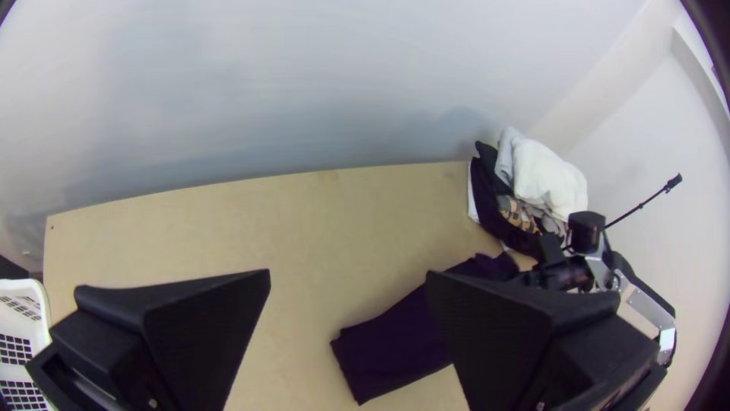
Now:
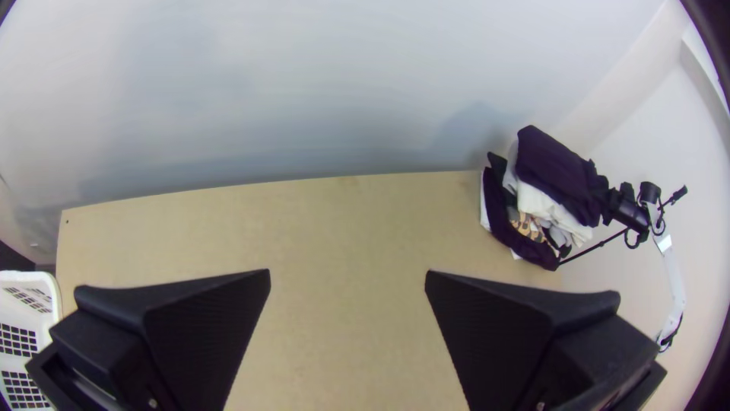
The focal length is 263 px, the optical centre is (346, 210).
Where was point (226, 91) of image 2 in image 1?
[203, 90]
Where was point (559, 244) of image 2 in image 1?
[551, 234]
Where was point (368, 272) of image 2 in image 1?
[351, 269]
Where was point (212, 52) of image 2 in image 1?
[186, 51]
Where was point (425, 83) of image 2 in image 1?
[406, 73]
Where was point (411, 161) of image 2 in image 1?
[396, 154]
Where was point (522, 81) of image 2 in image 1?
[508, 69]
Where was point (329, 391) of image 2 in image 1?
[314, 392]
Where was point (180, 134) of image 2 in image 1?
[160, 135]
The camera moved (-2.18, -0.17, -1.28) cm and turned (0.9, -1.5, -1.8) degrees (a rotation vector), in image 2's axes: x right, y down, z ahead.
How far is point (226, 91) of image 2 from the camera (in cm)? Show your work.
In image 1: (203, 90)
Lens distortion: too large to triangulate
Estimated depth ≈ 38.6 cm
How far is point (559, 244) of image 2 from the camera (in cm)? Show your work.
In image 1: (551, 234)
Lens distortion: too large to triangulate
Estimated depth ≈ 49.9 cm
